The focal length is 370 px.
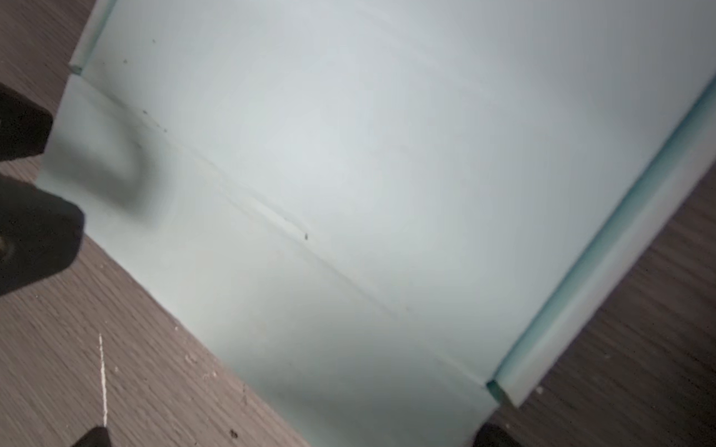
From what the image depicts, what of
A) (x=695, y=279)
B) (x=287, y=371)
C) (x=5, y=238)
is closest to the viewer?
(x=5, y=238)

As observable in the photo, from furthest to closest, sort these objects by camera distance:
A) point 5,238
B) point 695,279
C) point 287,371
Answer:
point 695,279
point 287,371
point 5,238

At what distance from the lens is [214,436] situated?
13.9 centimetres

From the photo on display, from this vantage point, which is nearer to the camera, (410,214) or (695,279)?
(410,214)

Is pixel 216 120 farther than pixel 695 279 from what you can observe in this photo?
No

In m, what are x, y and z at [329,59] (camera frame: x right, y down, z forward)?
(-0.008, -0.038, 0.094)

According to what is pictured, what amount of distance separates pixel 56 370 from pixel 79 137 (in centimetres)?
11.4

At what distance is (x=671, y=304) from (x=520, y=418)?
0.05 meters

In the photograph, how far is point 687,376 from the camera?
0.12 metres

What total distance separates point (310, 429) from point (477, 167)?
0.07 meters

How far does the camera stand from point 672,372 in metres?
0.12

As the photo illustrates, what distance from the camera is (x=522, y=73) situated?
88 mm

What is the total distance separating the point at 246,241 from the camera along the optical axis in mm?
97

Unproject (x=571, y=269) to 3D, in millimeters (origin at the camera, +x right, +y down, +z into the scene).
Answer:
(43, 9, 86)

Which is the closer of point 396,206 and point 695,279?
point 396,206

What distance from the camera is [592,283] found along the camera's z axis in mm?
84

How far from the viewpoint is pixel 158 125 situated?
10.1 cm

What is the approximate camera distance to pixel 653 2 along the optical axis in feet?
0.28

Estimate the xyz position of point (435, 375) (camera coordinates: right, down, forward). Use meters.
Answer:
(0.017, 0.033, 0.089)

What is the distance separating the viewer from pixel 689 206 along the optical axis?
0.12 metres

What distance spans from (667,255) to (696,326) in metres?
0.02

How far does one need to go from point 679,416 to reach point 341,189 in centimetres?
11.3
